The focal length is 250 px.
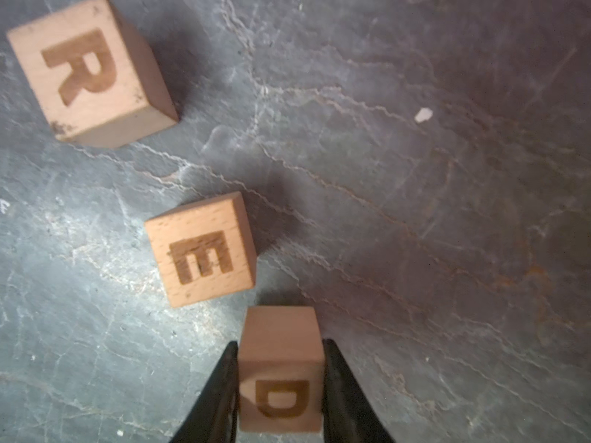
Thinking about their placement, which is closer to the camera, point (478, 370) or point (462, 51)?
point (462, 51)

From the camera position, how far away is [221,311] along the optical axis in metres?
0.116

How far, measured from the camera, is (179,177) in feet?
0.336

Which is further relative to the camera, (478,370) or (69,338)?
(478,370)

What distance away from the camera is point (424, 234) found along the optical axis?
0.402 feet

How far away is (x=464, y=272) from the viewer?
129 millimetres

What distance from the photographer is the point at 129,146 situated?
0.320 feet

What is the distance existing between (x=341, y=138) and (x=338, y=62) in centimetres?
2.9

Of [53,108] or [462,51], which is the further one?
[462,51]

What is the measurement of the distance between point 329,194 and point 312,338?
0.056m

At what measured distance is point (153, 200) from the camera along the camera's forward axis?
10.3 cm

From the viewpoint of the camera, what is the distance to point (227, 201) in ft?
0.258

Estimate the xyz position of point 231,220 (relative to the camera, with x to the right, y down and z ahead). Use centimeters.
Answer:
(-2.1, 0.0, 8.0)

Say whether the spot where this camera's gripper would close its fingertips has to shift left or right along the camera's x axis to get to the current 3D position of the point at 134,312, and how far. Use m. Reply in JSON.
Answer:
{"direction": "left", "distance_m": 0.067}

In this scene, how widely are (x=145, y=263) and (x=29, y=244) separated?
0.049 metres

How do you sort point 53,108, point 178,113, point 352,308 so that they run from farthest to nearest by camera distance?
point 352,308
point 178,113
point 53,108

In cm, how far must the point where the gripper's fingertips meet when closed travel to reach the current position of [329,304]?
3.7

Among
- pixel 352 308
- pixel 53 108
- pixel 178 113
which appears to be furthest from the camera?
pixel 352 308

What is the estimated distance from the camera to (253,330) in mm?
97

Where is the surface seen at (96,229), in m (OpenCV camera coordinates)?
(-0.087, 0.003, 0.101)

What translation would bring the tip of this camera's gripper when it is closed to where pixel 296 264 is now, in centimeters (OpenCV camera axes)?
(0.8, -3.0, 2.1)

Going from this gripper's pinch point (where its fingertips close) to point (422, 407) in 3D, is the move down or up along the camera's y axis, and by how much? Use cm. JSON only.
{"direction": "down", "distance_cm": 4.3}

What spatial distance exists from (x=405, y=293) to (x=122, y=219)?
0.135 meters

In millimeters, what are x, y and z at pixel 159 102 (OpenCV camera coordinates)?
(-47, -38, 81)

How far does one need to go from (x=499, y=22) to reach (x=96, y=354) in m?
0.225

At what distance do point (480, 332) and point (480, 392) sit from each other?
33 millimetres

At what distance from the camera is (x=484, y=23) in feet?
0.359
